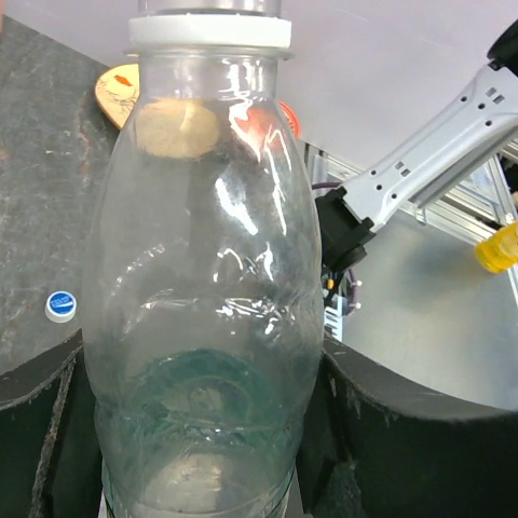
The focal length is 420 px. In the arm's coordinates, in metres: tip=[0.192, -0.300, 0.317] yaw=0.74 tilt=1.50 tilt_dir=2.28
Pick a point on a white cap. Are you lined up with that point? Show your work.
White cap: pixel (60, 307)
Going straight down, the gripper lands at: (93, 462)
Error right in the image ~ -0.055 m
Error up in the image ~ 0.143 m
Image right, in the arm's axes = (cos(yaw), sin(yaw)) = (cos(0.74), sin(0.74)) = (0.738, 0.674)
Image up, in the arm's axes = (-sin(yaw), cos(yaw)) = (-0.674, 0.738)
Move = error right * image right + error up * image up = -0.055 * (0.738, 0.674) + 0.143 * (-0.674, 0.738) = (-0.137, 0.068) m
Goal = tip + move = (0.192, -0.300) + (-0.137, 0.068) = (0.055, -0.232) m
Distance to move = sqrt((-0.137)**2 + 0.068**2) = 0.153 m
Lined up (within 0.02 m)? 0.153 >= 0.02, so no
